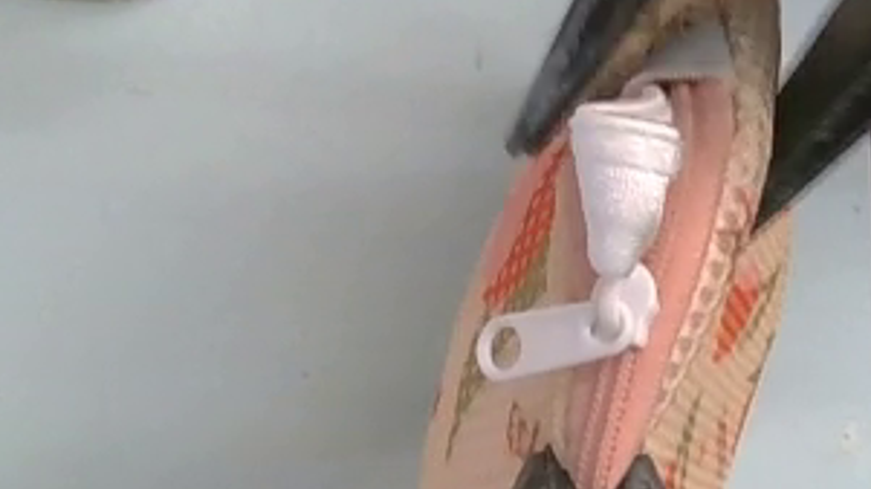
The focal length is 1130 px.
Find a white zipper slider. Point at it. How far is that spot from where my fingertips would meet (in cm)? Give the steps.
Where the fingertips would meet: at (592, 470), depth ≈ 14.9 cm
White zipper slider: at (626, 140), depth ≈ 13.6 cm
Ahead = object depth − fingertip depth = 13.6 − 14.9 = -1.3 cm
Right of the fingertips ≈ 0.4 cm
Down from the fingertips ≈ -4.1 cm
Total distance = √(ahead² + right² + down²) = √((-1.3)² + 0.4² + (-4.1)²) = 4.3 cm
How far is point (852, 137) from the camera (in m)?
0.152
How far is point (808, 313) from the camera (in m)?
0.443
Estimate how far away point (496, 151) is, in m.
0.437
